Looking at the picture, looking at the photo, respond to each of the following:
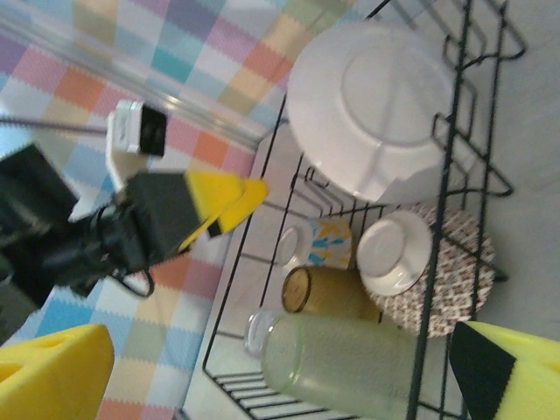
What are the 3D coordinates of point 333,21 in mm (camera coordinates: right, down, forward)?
(101, -331, 595)

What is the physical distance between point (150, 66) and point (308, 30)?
41.9 cm

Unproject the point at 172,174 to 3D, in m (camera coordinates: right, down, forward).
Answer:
(-0.067, -0.024, 0.222)

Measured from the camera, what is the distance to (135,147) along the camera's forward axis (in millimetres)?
269

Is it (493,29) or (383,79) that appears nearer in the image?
(383,79)

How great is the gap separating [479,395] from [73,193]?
308 millimetres

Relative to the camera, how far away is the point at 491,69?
1.177 ft

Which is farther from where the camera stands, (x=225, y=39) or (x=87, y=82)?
(x=87, y=82)

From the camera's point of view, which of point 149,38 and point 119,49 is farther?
point 119,49

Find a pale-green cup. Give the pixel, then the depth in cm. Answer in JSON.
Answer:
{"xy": [341, 359], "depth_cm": 24.9}

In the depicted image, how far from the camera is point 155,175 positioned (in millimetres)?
223

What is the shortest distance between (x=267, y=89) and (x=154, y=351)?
0.674 m

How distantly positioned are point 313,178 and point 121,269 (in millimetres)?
405

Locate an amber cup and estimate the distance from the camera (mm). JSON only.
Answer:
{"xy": [325, 293], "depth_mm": 323}

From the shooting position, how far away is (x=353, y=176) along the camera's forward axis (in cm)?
30.6

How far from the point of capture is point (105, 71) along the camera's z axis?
0.854 m

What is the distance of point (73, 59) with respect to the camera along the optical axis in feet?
2.716

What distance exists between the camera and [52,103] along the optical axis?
0.802 metres

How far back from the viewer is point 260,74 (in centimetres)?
76.9
